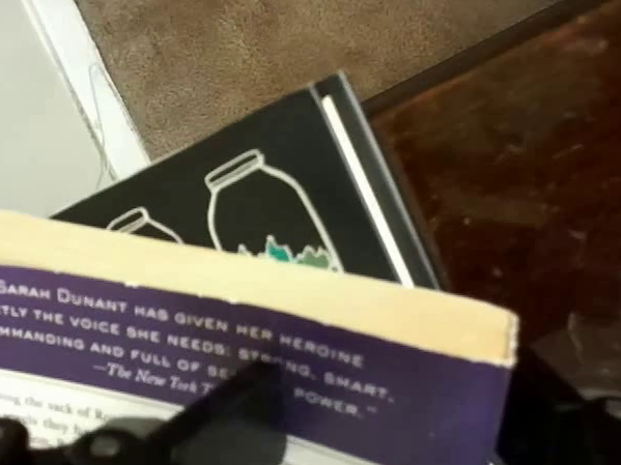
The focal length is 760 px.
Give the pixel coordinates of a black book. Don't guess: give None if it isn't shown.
[280, 196]
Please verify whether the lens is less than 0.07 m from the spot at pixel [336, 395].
Nope.
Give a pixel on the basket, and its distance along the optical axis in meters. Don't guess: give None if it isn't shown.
None
